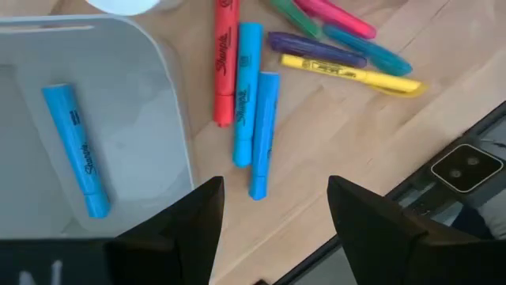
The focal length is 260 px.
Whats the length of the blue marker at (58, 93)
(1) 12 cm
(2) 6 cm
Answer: (1) 12 cm
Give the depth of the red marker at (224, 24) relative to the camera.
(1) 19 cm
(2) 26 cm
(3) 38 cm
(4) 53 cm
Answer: (1) 19 cm
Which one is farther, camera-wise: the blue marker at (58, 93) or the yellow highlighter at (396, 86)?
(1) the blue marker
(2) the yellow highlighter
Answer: (2) the yellow highlighter
